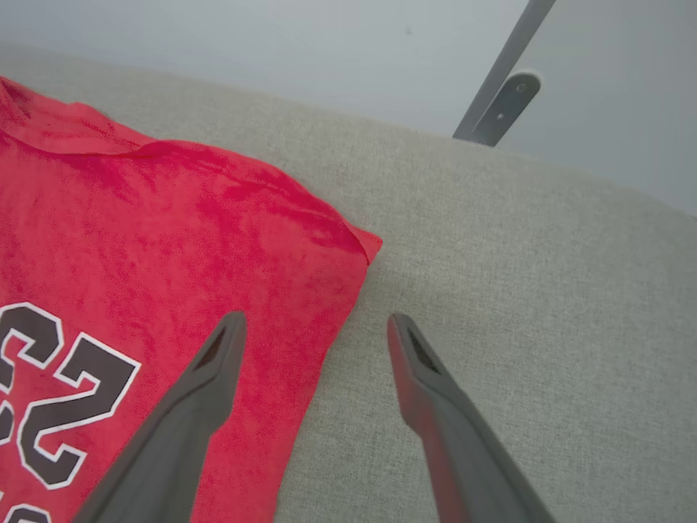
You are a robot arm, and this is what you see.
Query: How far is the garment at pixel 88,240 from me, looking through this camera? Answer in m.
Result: It's about 0.220 m away.
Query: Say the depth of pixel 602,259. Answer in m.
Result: Roughly 0.282 m from the viewpoint.
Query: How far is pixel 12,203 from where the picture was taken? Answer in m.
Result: About 0.222 m from the camera.
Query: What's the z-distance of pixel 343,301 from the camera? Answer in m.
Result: It's 0.230 m away.
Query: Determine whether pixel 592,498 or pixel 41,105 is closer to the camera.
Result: Closer: pixel 592,498
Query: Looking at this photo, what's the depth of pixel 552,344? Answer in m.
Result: 0.248 m, roughly.
